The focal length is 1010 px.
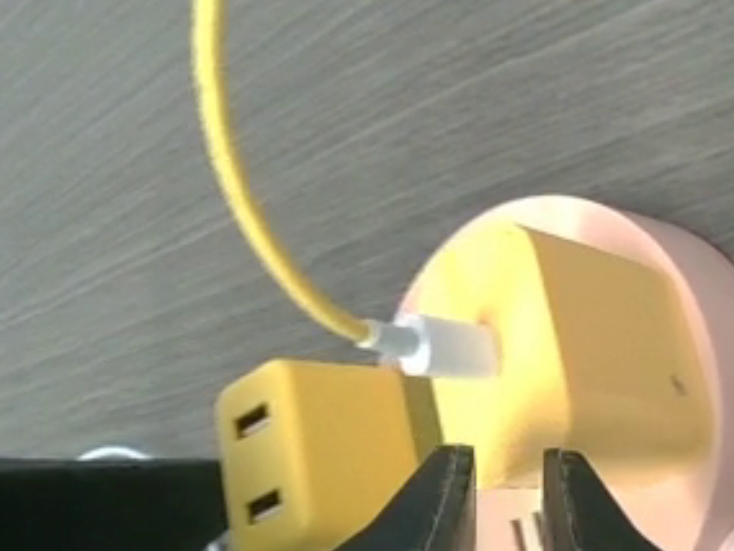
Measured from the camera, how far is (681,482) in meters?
0.17

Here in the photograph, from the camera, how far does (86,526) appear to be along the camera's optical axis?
222 millimetres

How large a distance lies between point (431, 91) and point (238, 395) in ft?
0.40

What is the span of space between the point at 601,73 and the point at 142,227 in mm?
233

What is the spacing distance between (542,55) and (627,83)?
0.03 metres

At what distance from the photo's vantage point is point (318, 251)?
32.8 centimetres

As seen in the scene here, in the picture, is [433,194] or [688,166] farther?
[433,194]

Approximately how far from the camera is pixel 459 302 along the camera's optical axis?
168mm

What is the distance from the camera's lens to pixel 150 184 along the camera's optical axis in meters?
0.42

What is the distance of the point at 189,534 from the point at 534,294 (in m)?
0.11

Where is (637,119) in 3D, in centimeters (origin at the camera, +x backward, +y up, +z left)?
(-23.5, 3.7, -6.4)

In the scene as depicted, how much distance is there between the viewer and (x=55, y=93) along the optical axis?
1.692ft

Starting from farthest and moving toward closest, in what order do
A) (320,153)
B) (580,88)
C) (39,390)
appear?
(39,390) → (320,153) → (580,88)

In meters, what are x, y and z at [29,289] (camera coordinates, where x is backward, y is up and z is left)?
(-0.506, -0.008, 0.157)

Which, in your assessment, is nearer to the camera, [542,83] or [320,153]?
[542,83]

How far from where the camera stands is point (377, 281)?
0.30 m

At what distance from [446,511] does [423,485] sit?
0.01 meters

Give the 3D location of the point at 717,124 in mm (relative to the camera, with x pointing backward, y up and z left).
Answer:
(-217, 33, -77)

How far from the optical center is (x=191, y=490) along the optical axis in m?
0.23

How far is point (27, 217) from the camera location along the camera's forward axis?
1.710 ft

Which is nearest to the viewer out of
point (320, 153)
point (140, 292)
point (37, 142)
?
point (320, 153)

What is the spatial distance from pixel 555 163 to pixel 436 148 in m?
0.05

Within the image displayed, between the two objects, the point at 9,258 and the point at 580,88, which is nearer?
the point at 580,88
